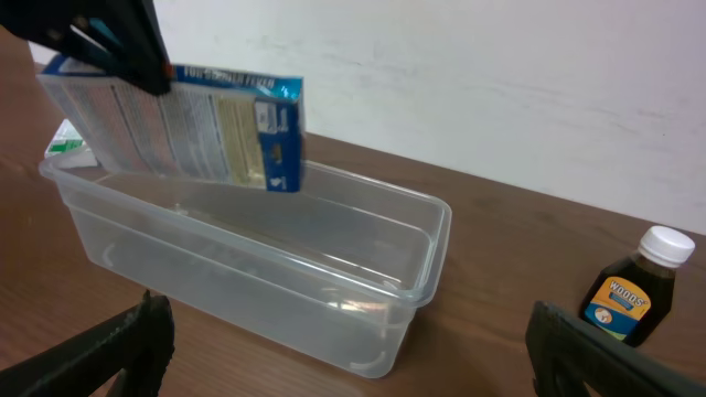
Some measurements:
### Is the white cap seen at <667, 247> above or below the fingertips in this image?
Above.

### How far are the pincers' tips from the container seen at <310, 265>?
Roughly 0.131 meters.

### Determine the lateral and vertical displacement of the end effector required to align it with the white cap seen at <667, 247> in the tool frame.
Right 0.238 meters, down 0.074 meters.

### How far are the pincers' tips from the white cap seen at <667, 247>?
Roughly 0.295 meters.

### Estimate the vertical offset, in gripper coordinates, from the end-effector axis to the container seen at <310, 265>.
Down 0.060 meters.

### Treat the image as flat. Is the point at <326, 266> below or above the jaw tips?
Above.

